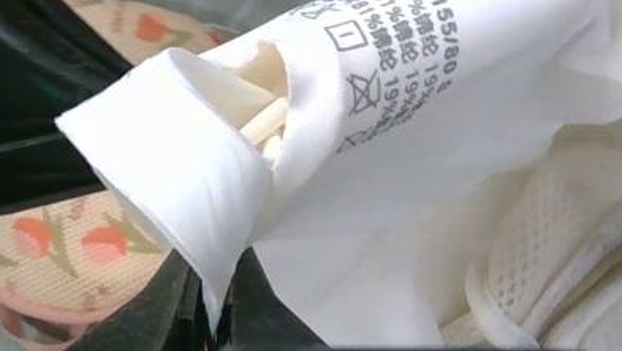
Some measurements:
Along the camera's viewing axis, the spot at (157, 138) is 0.118m out.
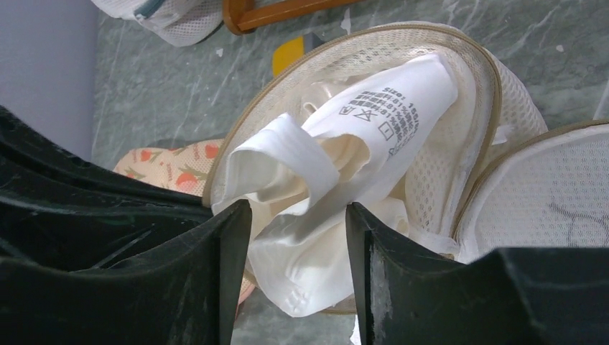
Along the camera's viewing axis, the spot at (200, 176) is 0.359m out.
